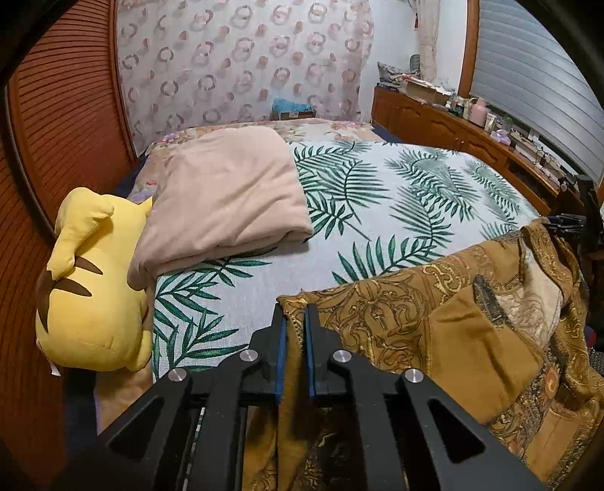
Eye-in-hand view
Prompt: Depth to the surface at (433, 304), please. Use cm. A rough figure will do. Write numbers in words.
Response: fourteen centimetres

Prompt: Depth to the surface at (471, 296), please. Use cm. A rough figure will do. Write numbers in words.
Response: thirteen centimetres

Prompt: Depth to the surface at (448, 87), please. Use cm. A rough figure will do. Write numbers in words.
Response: one hundred thirty-seven centimetres

